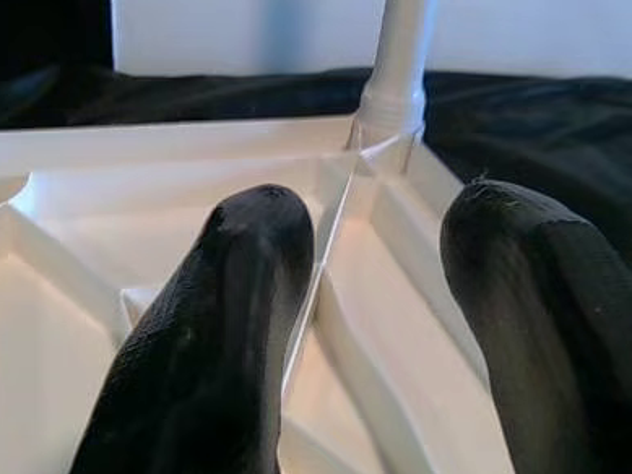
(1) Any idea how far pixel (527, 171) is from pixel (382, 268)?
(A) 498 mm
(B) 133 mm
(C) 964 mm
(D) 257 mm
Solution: D
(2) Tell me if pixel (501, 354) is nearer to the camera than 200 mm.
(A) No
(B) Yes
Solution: B
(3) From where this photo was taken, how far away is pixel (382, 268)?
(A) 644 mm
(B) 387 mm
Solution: B
